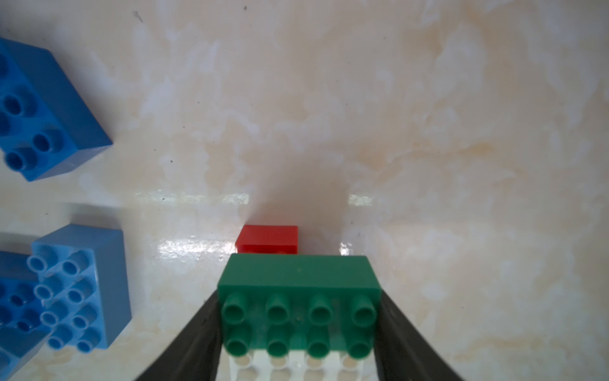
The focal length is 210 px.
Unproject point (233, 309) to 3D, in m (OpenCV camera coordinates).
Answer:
(-0.024, 0.044, 0.080)

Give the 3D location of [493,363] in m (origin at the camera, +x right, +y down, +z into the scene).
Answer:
(0.140, 0.119, 0.152)

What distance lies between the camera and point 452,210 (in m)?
0.12

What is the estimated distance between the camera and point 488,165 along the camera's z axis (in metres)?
0.12

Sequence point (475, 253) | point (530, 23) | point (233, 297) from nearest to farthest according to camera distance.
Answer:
point (233, 297) < point (530, 23) < point (475, 253)

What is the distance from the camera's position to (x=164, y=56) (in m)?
0.10

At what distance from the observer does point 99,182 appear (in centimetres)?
11.9

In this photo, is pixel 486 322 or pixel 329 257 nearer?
pixel 329 257

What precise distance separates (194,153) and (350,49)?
94 mm

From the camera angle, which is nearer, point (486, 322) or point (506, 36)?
point (506, 36)

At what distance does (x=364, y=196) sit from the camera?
0.12m

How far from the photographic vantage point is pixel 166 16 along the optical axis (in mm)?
99

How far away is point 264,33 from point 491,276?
0.18 metres

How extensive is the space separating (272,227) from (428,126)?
0.10m

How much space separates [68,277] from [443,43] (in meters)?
0.22

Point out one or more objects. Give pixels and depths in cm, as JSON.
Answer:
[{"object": "red brick", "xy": [266, 239], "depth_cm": 11.0}, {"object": "white brick", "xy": [296, 366], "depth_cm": 8.9}, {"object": "green lego brick", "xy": [298, 297], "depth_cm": 7.9}]

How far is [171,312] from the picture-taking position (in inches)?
5.58

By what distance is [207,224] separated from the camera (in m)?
0.12
